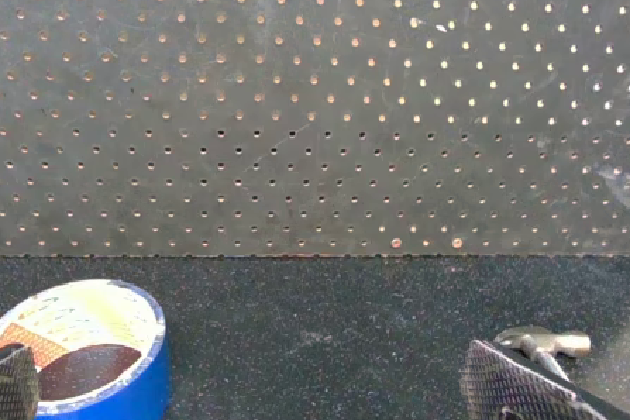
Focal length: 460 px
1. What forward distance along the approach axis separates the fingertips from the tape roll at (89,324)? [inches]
6
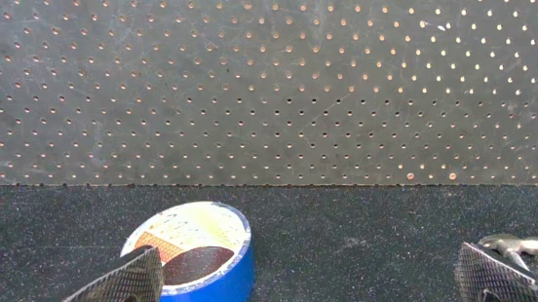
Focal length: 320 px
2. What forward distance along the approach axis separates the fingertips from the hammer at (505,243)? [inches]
6
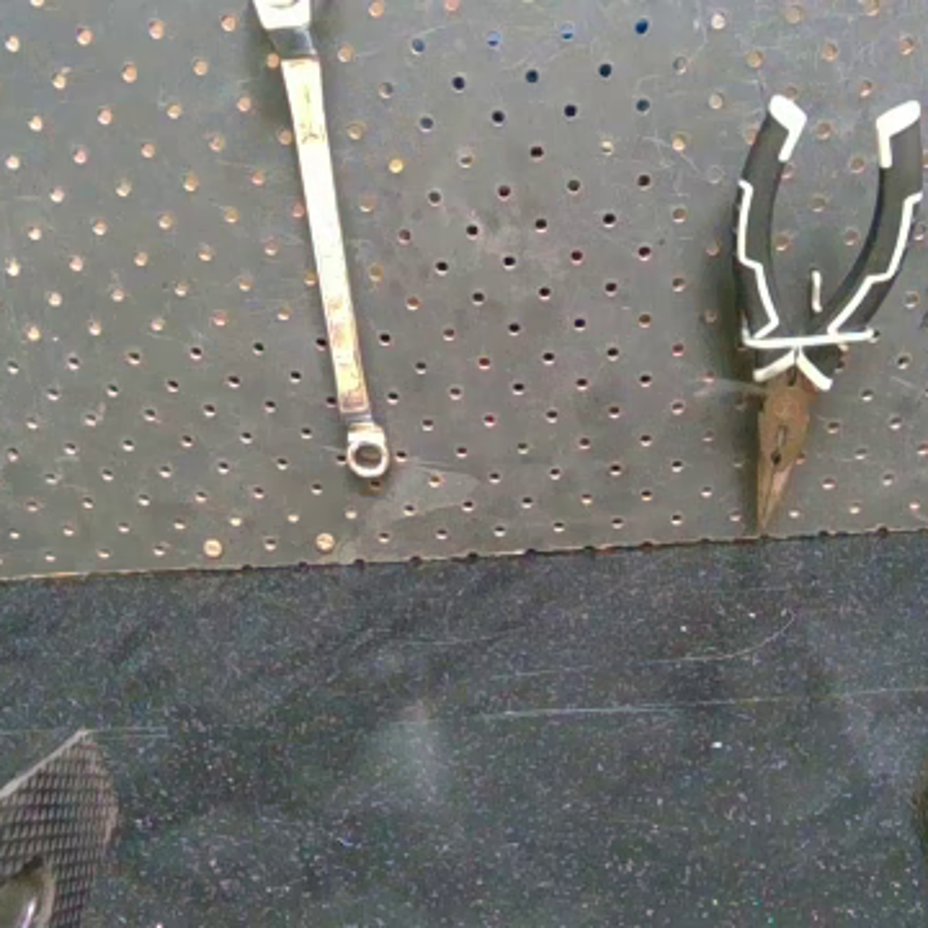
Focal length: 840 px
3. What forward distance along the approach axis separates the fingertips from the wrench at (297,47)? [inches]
10
